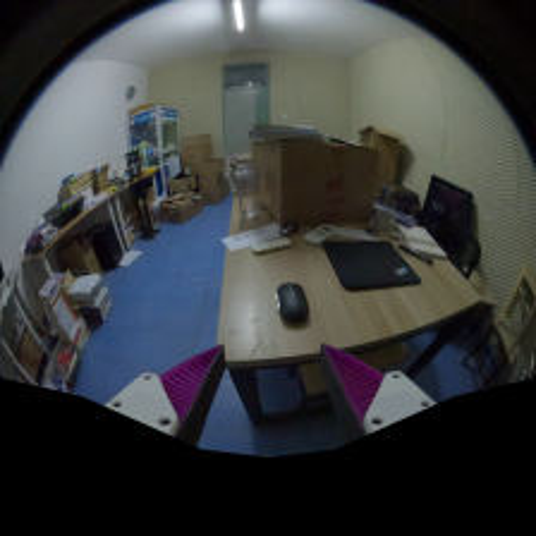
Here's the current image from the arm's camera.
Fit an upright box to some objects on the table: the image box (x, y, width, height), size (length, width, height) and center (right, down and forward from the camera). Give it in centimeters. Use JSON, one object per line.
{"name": "black computer mouse", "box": [275, 282, 34, 41], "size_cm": [8.0, 5.8, 3.4], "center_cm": [4.7, 7.1, 40.5]}

